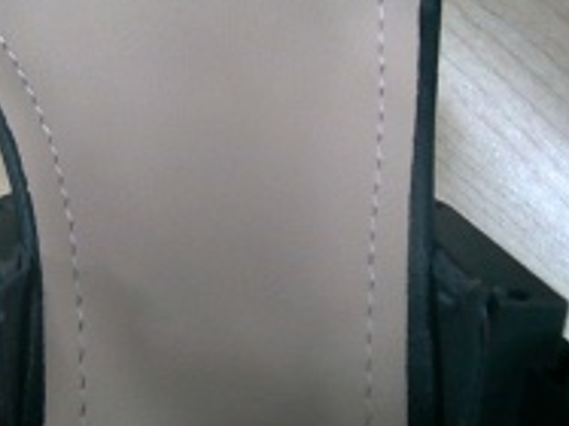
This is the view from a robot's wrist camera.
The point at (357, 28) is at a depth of 8.6 cm.
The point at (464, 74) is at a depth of 17.3 cm.
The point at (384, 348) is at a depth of 8.5 cm.
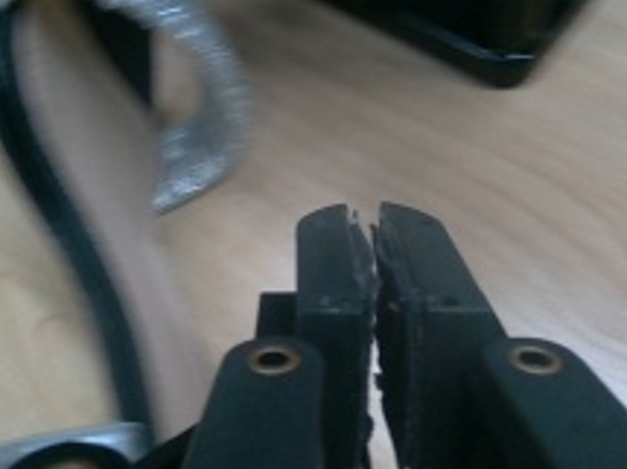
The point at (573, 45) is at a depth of 23.4 cm.
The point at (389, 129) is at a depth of 22.8 cm.
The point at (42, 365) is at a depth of 20.3 cm.
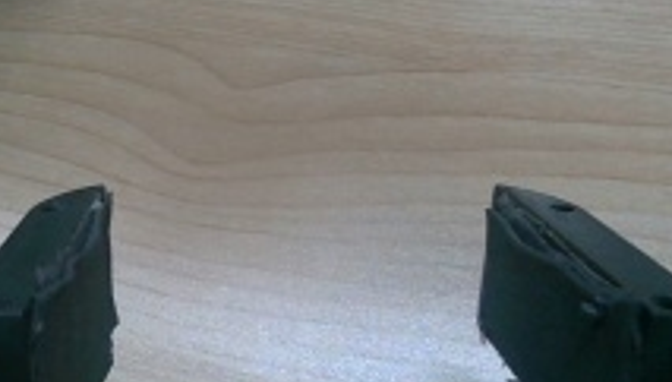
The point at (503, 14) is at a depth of 19.2 cm.
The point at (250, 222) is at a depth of 16.6 cm.
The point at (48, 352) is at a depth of 6.6 cm.
